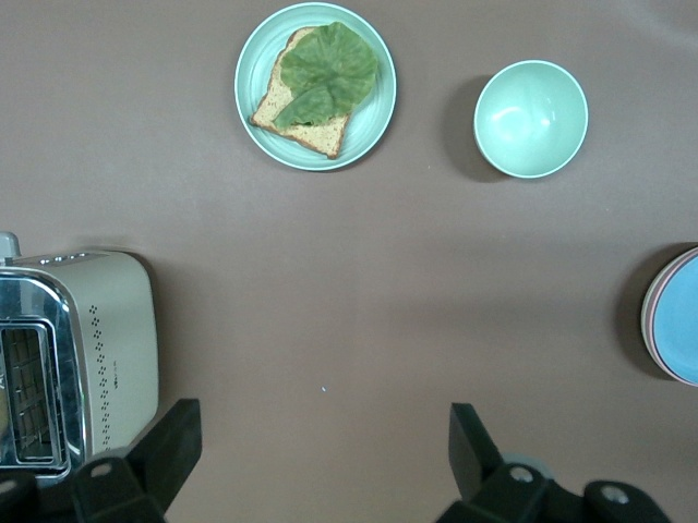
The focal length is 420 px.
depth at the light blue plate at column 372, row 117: 537 mm.
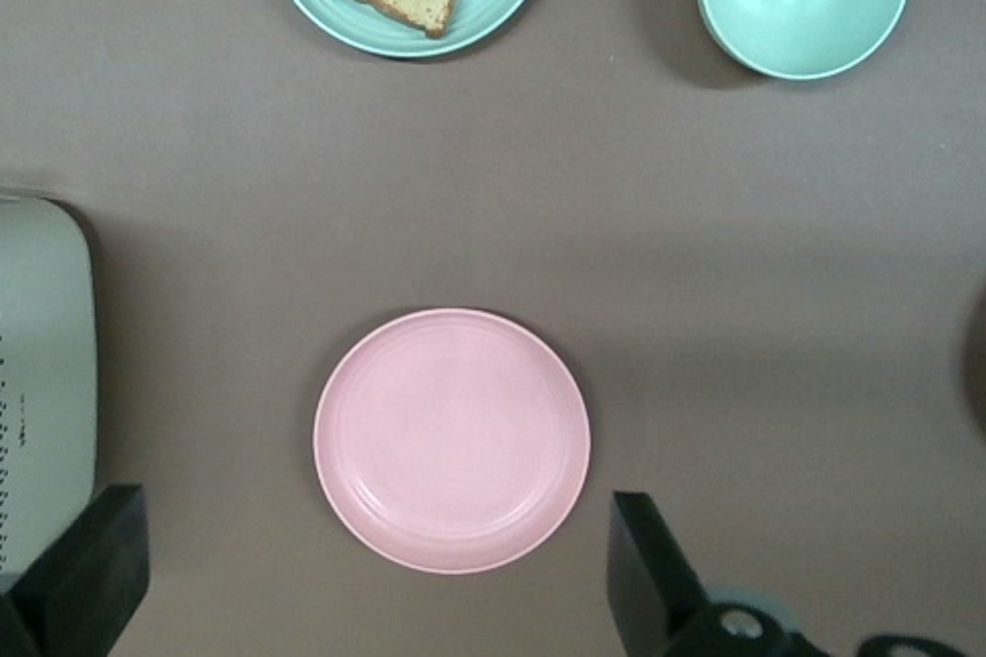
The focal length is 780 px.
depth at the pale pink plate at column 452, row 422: 580 mm.
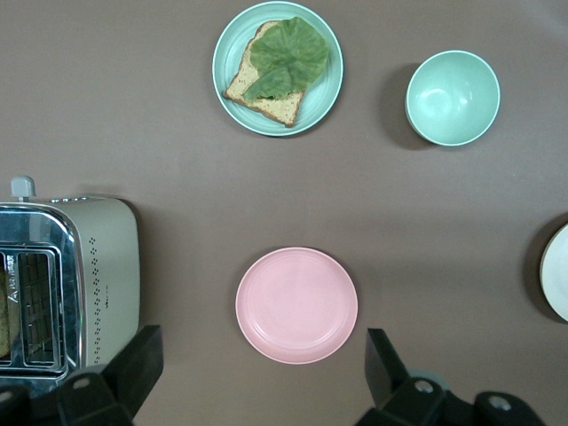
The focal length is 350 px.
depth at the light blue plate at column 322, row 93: 537 mm.
